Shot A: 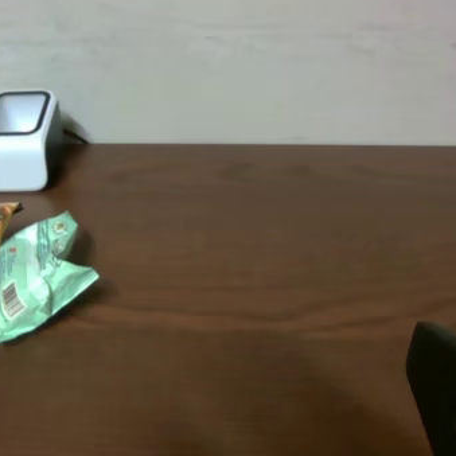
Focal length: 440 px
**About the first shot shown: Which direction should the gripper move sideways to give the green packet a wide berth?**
right

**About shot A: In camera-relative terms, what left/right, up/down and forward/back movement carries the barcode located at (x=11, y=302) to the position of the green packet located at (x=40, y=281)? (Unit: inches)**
right 0.8; up 0.6; forward 0.0

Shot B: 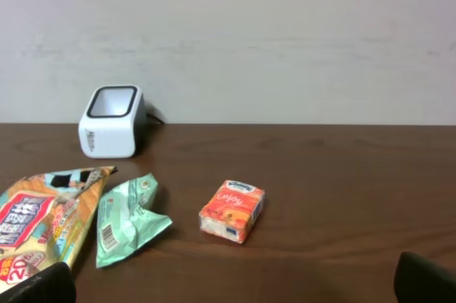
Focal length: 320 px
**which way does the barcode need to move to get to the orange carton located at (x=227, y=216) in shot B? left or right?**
right

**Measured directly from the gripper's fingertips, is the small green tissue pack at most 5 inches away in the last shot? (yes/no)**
no

